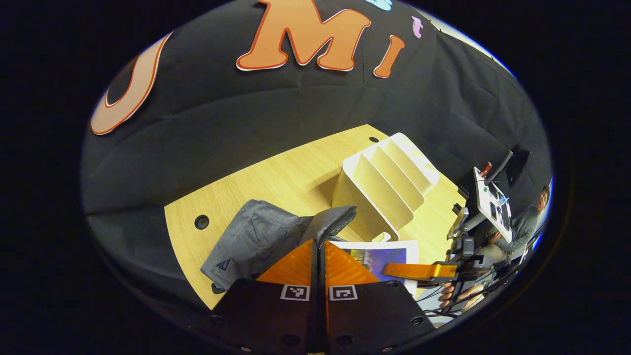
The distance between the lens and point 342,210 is 18 cm.
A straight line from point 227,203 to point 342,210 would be 45 cm long.
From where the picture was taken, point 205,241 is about 37 cm away.
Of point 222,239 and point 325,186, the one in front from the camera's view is point 222,239.
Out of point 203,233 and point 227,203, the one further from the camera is point 227,203.
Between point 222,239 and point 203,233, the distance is 9 cm.
